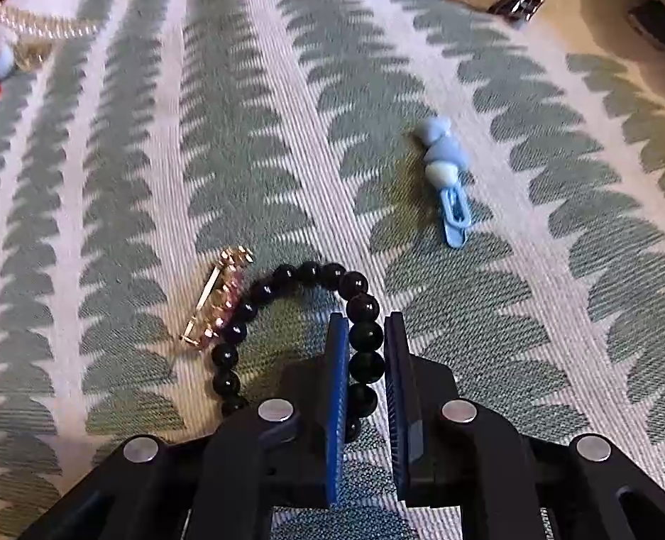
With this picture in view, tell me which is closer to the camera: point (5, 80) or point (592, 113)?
point (592, 113)

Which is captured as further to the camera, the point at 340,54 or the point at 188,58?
the point at 188,58

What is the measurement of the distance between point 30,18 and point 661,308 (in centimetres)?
44.8

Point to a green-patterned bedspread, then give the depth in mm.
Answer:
(160,188), 181 mm

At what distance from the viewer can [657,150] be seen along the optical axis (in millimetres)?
158

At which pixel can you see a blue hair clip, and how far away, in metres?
(446,179), 0.149 metres

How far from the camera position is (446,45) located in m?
0.191

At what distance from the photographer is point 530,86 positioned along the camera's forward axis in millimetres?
174

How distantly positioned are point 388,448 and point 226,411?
0.053 metres

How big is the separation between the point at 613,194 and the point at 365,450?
135 millimetres

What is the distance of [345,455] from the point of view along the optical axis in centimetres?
13.1

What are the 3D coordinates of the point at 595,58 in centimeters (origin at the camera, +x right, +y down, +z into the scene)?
(14.3, -11.2, 18.8)

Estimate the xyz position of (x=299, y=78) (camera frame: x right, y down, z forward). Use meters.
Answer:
(-0.016, -0.086, 0.185)

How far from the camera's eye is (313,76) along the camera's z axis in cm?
18.4

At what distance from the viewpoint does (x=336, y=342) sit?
0.106 meters

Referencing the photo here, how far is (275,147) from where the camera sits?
0.572 feet

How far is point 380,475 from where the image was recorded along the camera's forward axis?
0.415 feet

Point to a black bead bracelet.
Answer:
[300, 277]

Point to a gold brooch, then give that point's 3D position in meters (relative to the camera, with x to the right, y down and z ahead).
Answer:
(217, 305), at (-0.041, 0.013, 0.153)

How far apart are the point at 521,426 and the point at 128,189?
0.187 meters

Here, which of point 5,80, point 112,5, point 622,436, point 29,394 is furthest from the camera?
point 112,5
